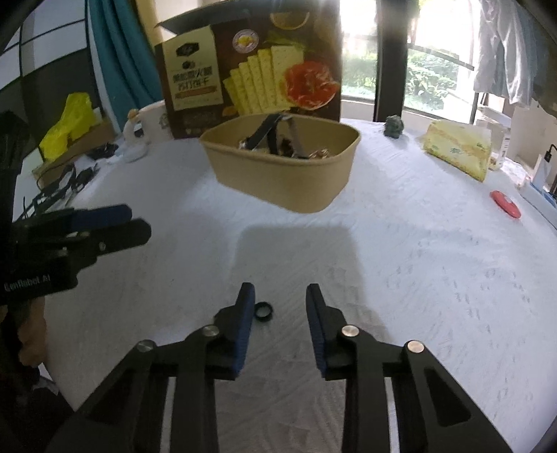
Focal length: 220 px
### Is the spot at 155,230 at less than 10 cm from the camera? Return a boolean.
false

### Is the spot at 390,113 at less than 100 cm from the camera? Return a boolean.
true

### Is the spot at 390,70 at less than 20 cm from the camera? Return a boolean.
false

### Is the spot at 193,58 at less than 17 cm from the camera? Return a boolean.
false

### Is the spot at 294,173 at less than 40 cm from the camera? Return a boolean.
true

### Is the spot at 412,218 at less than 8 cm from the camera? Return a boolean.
false

